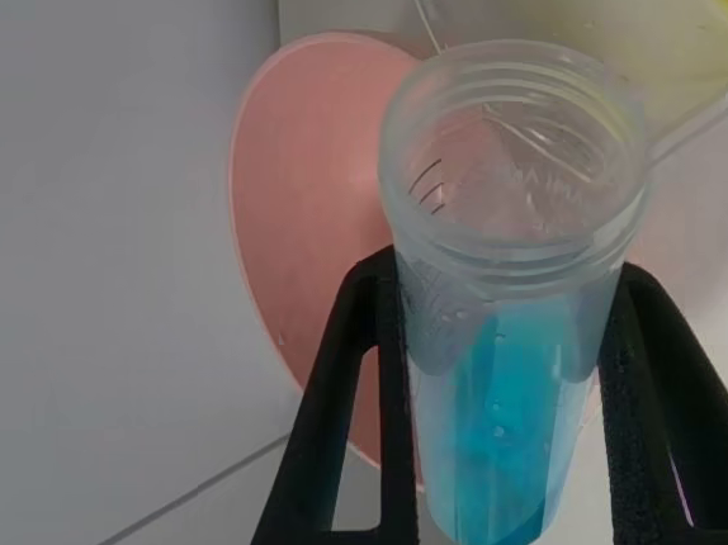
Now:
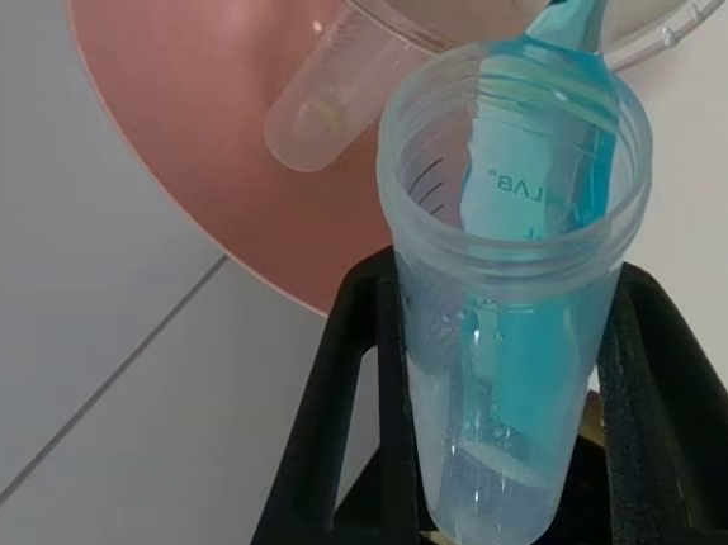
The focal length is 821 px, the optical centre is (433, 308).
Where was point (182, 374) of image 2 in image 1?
[219, 540]
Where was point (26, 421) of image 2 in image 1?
[61, 532]
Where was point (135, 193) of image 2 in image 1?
[231, 345]
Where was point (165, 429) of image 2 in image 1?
out of view
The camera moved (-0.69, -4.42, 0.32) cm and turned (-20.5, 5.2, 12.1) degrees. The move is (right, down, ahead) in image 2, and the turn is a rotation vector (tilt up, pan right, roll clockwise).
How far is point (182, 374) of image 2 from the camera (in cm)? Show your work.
Match in image 1: (219, 540)
Lens distortion: small
Corrected for the turn = (219, 540) rotated by (20.5, -5.2, -12.1) degrees = (171, 291)
Shift in y = 291 − 374 = -83 px
Pixels from centre = 291 − 308 = -17 px
Depth = (focal length × move down − pixels from centre × move ahead) / shift = (821 × (-4.42) − (-17) × 0.32) / (-83) = (-3628.82 − (-5.44)) / (-83) = -3623.38 / (-83) = 43.7 cm
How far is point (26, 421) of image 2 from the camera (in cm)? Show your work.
Match in image 1: (61, 532)
Lens distortion: small
Corrected for the turn = (61, 532) rotated by (20.5, -5.2, -12.1) degrees = (13, 318)
Shift in y = 318 − 421 = -103 px
Pixels from centre = 318 − 308 = 10 px
Depth = (focal length × move down − pixels from centre × move ahead) / shift = (821 × (-4.42) − 10 × 0.32) / (-103) = (-3628.82 − 3.2) / (-103) = -3632.02 / (-103) = 35.3 cm
